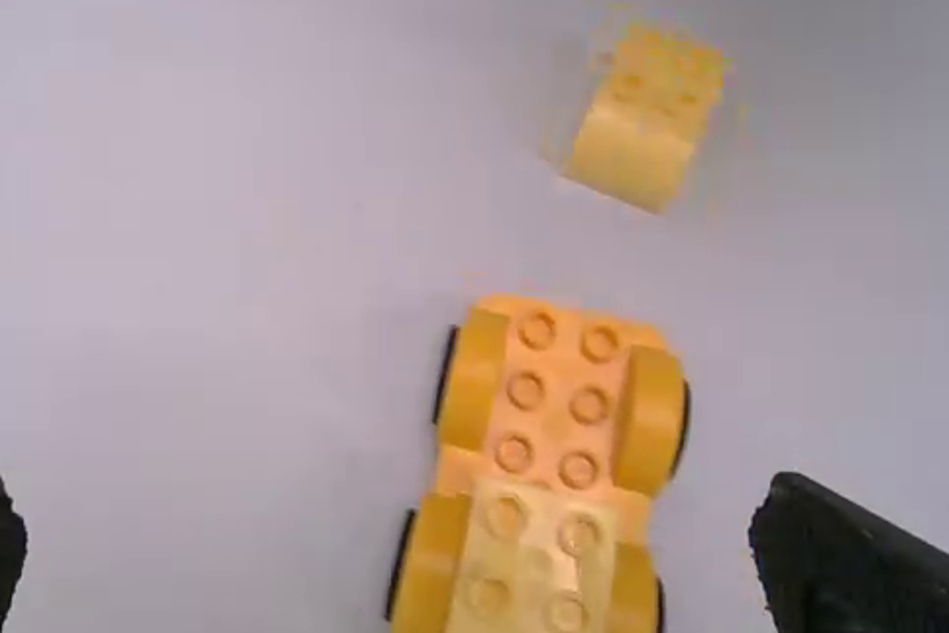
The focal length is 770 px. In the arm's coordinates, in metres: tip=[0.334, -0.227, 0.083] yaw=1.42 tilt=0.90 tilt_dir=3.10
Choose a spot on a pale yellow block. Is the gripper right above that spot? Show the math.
Pale yellow block: pixel (525, 632)
Where the gripper would land: (434, 548)
Offset right in the image ~ 0.018 m
Offset up in the image ~ -0.017 m
Image right, in the arm's axes = (cos(yaw), sin(yaw)) = (cos(1.42), sin(1.42)) = (0.150, 0.989)
Image up, in the arm's axes = (-sin(yaw), cos(yaw)) = (-0.989, 0.150)
Move = offset right * image right + offset up * image up = 0.018 * (0.150, 0.989) + (-0.017) * (-0.989, 0.150) = (0.020, 0.015) m
Target = tip + move = (0.334, -0.227) + (0.020, 0.015) = (0.354, -0.212) m
Distance to move = sqrt(0.020**2 + 0.015**2) = 0.025 m
Lined up (within 0.02 m)? 0.025 >= 0.02, so no
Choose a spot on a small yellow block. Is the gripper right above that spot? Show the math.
Small yellow block: pixel (643, 130)
Where the gripper would land: (434, 548)
Offset right in the image ~ 0.061 m
Offset up in the image ~ 0.107 m
Image right, in the arm's axes = (cos(yaw), sin(yaw)) = (cos(1.42), sin(1.42)) = (0.150, 0.989)
Image up, in the arm's axes = (-sin(yaw), cos(yaw)) = (-0.989, 0.150)
Move = offset right * image right + offset up * image up = 0.061 * (0.150, 0.989) + 0.107 * (-0.989, 0.150) = (-0.097, 0.076) m
Target = tip + move = (0.334, -0.227) + (-0.097, 0.076) = (0.237, -0.151) m
Distance to move = sqrt((-0.097)**2 + 0.076**2) = 0.123 m
Lined up (within 0.02 m)? 0.123 >= 0.02, so no
